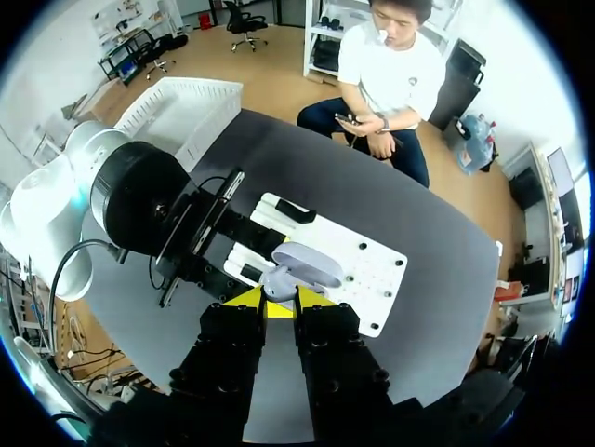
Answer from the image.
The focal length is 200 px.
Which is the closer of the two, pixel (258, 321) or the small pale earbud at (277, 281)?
Pixel (258, 321)
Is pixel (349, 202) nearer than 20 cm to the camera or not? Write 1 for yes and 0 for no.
0
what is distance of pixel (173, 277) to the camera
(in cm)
About 12.5 cm
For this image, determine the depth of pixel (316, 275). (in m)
About 0.118 m
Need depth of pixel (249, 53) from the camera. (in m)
About 1.901 m
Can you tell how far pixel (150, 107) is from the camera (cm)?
About 44.5 cm
